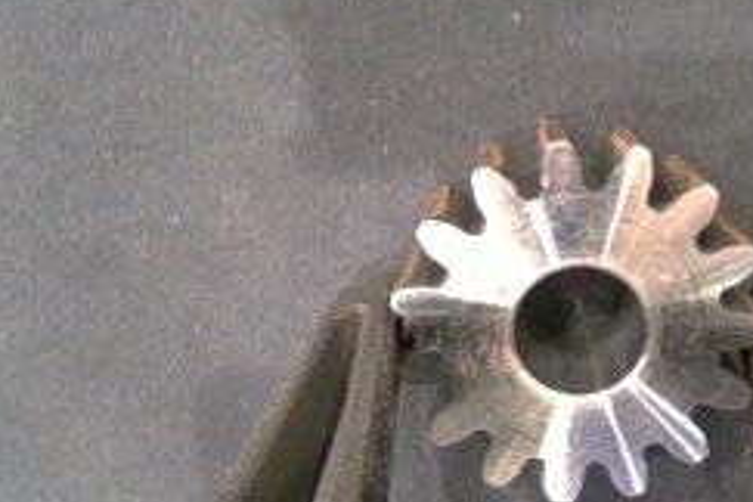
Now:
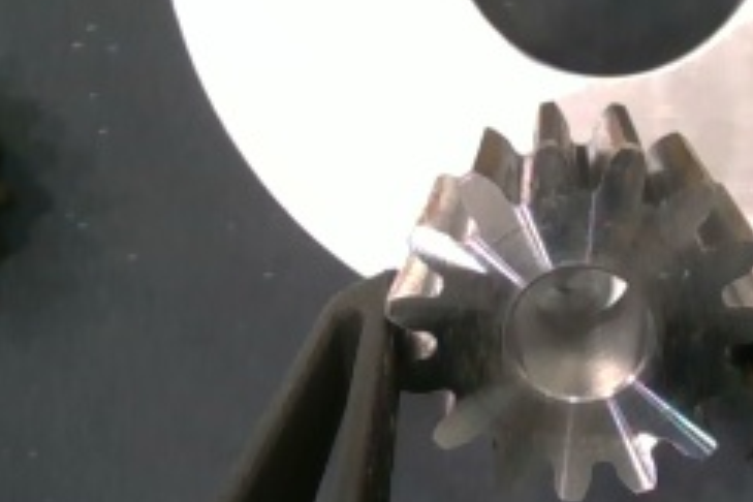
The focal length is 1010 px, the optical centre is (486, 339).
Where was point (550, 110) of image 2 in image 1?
moved
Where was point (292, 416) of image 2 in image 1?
on the gripper
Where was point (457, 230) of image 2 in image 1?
moved
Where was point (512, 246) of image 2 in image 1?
moved
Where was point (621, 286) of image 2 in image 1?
moved
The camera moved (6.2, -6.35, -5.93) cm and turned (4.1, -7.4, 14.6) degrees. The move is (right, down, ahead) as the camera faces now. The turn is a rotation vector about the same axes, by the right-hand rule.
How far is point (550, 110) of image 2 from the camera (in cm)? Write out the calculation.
Match in image 1: it moved, so can't triangulate
Depth ~ 12.2 cm
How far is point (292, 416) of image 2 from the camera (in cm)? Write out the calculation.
Match in image 1: it moves with the camera, so can't triangulate
Depth ~ 9.6 cm
